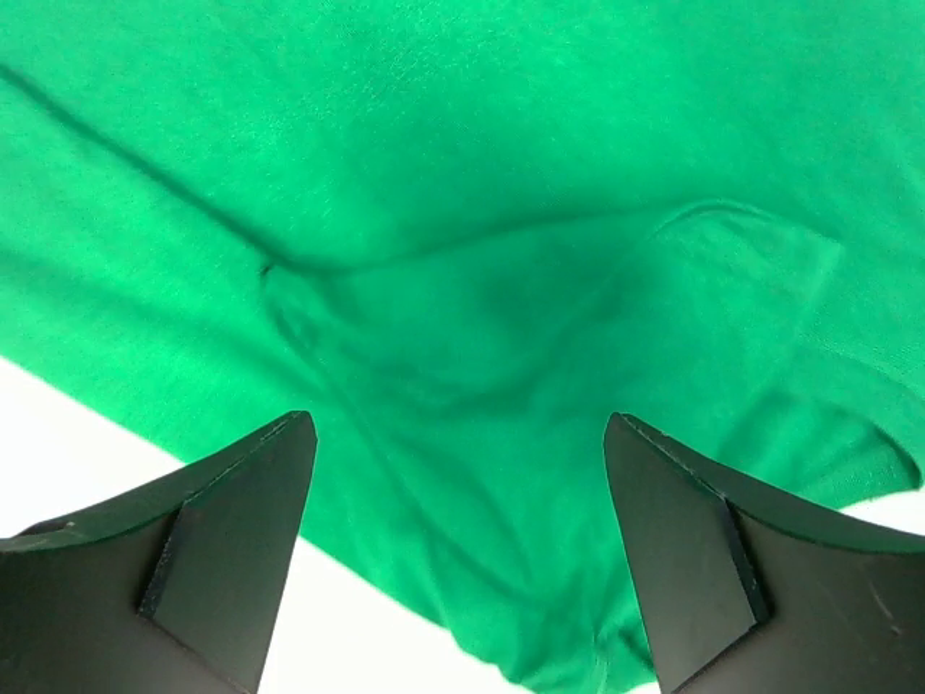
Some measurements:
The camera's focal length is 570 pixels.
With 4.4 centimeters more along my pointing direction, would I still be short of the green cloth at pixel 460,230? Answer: yes
